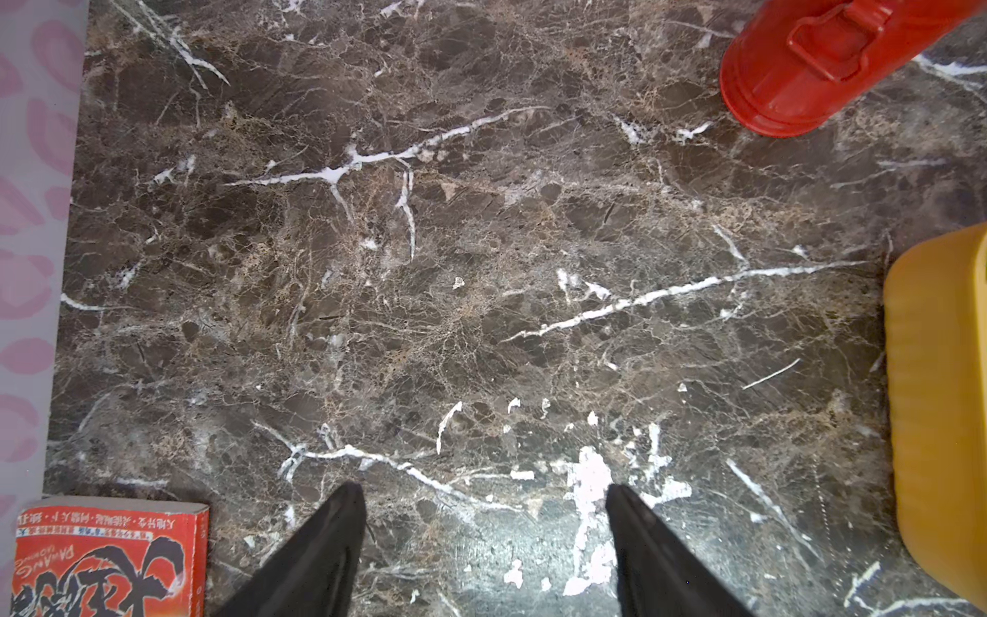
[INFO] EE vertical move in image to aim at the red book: down
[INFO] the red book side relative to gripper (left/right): left
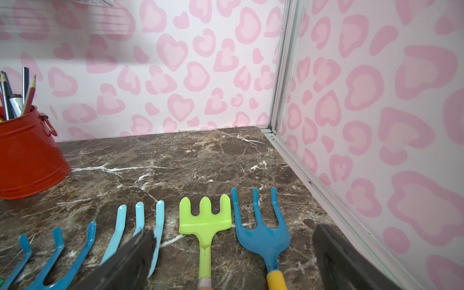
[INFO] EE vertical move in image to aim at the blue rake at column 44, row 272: down
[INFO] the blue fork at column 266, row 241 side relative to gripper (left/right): right
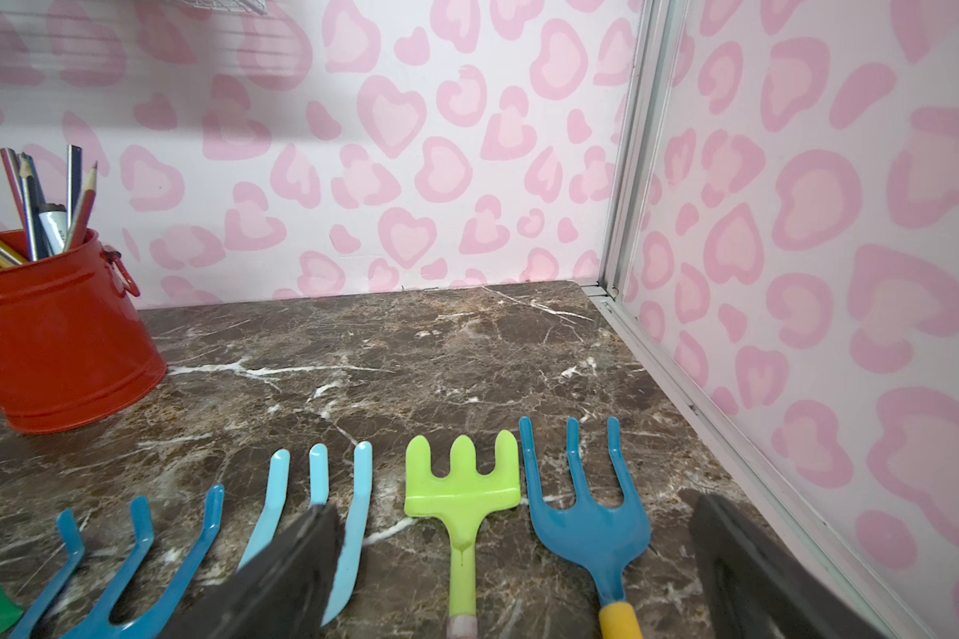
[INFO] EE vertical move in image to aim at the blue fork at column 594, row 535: down
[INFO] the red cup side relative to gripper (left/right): left
